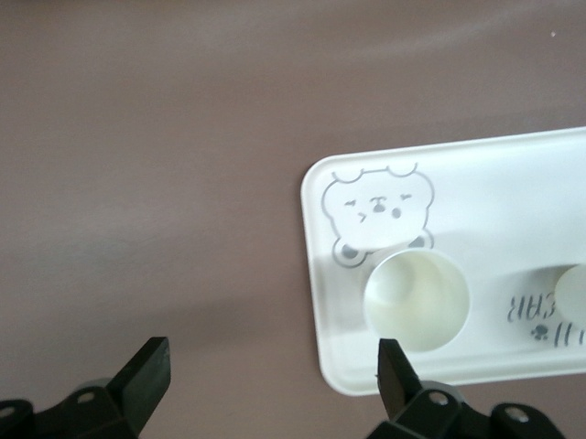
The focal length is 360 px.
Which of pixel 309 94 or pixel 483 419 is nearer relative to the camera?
pixel 483 419

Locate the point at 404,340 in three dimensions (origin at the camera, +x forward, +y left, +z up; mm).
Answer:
(328, -100, -109)

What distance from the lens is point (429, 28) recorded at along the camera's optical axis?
323 millimetres

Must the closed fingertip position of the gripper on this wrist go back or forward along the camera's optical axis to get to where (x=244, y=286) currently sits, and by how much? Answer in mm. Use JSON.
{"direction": "forward", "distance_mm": 173}

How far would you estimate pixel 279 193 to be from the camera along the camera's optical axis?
13.09 inches

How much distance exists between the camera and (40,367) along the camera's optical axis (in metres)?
0.346

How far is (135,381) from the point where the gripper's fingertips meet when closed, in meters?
0.064

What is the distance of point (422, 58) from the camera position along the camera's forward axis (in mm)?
324

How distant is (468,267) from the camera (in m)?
0.329

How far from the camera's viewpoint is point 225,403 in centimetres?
34.3

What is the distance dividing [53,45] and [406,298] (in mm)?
408

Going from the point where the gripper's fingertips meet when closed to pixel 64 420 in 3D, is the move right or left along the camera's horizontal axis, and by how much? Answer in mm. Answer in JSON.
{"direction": "left", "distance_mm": 53}

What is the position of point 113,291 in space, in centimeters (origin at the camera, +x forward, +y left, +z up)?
(34.1, 17.6, -6.6)

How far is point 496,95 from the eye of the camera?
1.062 ft

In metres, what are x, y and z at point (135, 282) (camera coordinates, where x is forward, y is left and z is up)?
(0.340, 0.155, -0.056)

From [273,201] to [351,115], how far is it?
0.352 feet

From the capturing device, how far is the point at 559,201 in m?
0.324

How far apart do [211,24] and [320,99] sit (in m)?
0.124

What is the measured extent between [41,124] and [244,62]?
202mm

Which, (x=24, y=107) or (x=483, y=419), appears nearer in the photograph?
(x=483, y=419)

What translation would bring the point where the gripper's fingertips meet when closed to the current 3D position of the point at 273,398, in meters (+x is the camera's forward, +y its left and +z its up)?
(0.177, 0.012, -0.107)

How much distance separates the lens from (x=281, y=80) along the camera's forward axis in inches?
12.92

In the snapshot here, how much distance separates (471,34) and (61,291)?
45.6 cm

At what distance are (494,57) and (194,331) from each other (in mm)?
380
